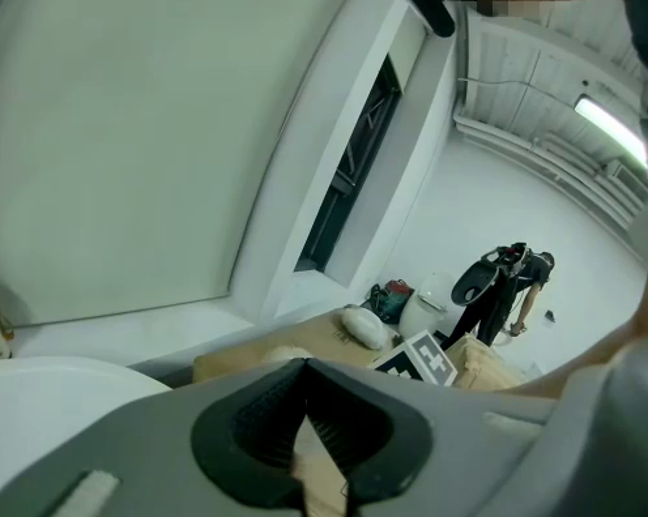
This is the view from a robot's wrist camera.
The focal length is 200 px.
Question: Depth of the spot at pixel <491, 247> minus depth of the spot at pixel <183, 299>? Answer in m.
Answer: 1.5

Question: What is the distance between the camera and the spot at pixel <412, 180>? Answer in m.
Answer: 1.4

Question: How much is the distance from the spot at pixel <251, 347> to the spot at pixel <412, 180>? Answer in m.
Answer: 1.6

Question: What's the z-distance of the spot at pixel <251, 347> from the camera? Answer in m.
Answer: 0.4

Question: Compute the depth of the spot at pixel <371, 92> in camera coordinates. Answer in m.
Answer: 1.1

